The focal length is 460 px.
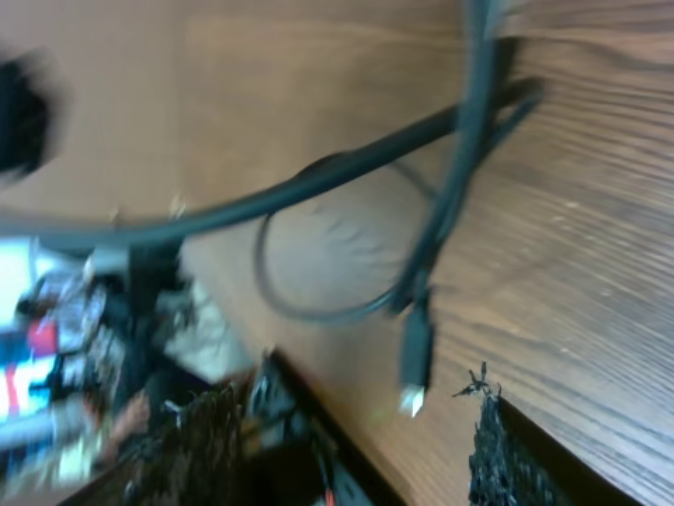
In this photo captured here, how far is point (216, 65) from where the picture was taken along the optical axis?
64.1cm

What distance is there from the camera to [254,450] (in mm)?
419

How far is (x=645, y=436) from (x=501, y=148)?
170 millimetres

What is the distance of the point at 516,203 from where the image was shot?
0.860ft

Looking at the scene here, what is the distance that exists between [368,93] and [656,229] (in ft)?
0.781

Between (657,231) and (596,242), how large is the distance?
0.029 metres

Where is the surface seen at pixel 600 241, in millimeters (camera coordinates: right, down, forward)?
(134, -6, 223)

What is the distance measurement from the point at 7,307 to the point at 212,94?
2710 millimetres

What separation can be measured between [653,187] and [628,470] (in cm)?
14.2

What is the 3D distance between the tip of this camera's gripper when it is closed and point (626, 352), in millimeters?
186

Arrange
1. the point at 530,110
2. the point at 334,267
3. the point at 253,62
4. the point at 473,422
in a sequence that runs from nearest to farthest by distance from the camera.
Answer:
the point at 530,110 → the point at 473,422 → the point at 334,267 → the point at 253,62

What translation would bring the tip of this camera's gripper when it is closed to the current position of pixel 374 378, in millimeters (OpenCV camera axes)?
(29, 76, 305)

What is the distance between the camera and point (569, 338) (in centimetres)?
24.2

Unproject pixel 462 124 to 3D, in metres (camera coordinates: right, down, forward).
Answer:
(0.082, -0.083, 0.289)

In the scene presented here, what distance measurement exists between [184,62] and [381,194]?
1.821 feet

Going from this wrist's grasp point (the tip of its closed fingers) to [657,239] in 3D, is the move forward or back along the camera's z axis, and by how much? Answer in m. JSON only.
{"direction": "forward", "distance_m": 0.106}

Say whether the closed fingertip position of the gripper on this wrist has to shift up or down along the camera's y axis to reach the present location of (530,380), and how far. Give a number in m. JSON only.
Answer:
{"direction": "down", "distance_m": 0.042}

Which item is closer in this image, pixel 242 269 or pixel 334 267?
pixel 334 267

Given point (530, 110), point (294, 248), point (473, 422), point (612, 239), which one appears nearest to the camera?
point (612, 239)

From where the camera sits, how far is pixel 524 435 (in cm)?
7.2

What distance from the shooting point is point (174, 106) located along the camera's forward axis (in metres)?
0.788

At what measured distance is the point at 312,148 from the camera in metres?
0.448

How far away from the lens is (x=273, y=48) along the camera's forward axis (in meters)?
0.498

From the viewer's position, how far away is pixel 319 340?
47.7 centimetres

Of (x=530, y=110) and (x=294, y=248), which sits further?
(x=294, y=248)

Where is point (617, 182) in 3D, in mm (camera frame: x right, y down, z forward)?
(137, -35, 213)
